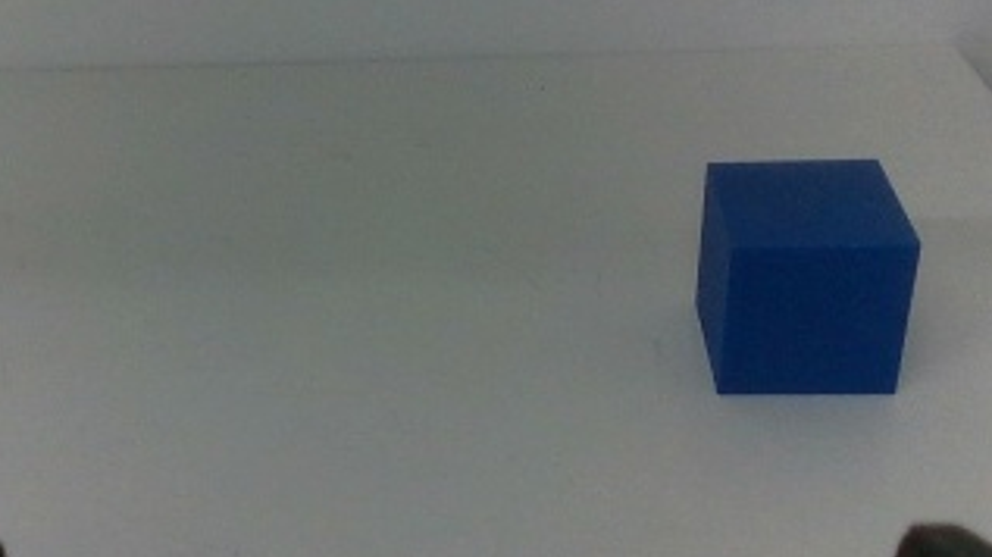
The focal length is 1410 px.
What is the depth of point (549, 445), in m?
0.406
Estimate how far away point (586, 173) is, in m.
0.544
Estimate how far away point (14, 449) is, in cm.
41.3
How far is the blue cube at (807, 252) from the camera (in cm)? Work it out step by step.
Physical span ≈ 7.0 cm
Edges: (807, 161), (807, 392)
Apparent span = 392 - 161 = 231 px
Distance = focal length * physical span / apparent span = 1410 * 7.0 / 231 = 42.7 cm
